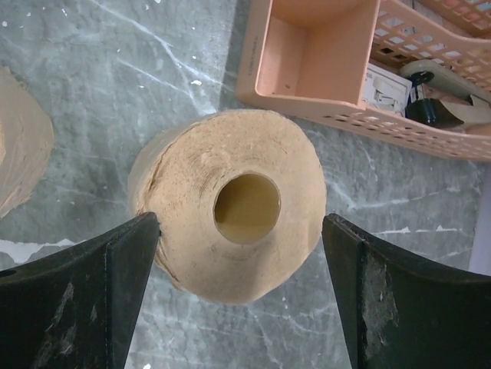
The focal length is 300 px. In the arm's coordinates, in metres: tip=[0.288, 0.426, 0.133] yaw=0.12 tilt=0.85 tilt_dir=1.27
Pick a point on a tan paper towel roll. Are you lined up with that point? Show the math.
Tan paper towel roll: at (230, 207)
Where the gripper would land, going straight down: (217, 201)
Error right in the picture ≈ 0.009 m
Error up in the picture ≈ -0.004 m
Picture right, in the arm's axes = (cos(yaw), sin(yaw)) = (cos(0.12), sin(0.12)) = (0.993, 0.120)
Picture up, in the arm's axes = (-sin(yaw), cos(yaw)) = (-0.120, 0.993)
Move = error right * picture right + error up * picture up = 0.009 * (0.993, 0.120) + (-0.004) * (-0.120, 0.993) = (0.009, -0.003) m
Goal = tip + move = (0.288, 0.426) + (0.009, -0.003) = (0.297, 0.423) m
Distance to move = sqrt(0.009^2 + (-0.003)^2) = 0.009 m
Lined up (within 0.02 m)? 0.009 < 0.02, so yes
